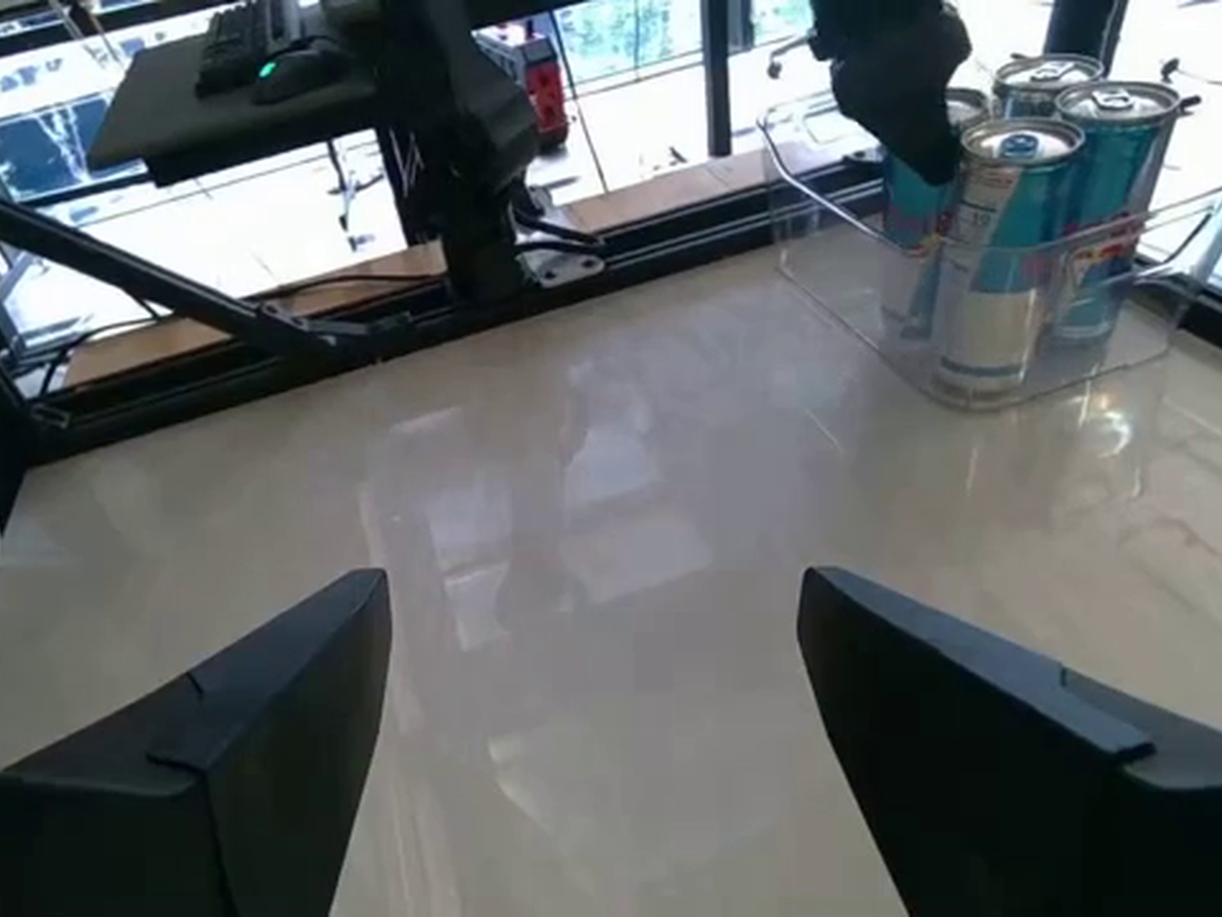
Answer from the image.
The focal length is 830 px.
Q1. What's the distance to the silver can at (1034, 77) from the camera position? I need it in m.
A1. approx. 0.434 metres

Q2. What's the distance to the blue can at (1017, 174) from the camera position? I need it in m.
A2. approx. 0.383 metres

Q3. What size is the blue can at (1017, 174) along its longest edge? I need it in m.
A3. approx. 0.140 metres

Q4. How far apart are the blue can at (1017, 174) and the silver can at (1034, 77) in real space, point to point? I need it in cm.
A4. approx. 9.5 centimetres

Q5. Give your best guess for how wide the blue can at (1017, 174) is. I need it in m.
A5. approx. 0.049 metres

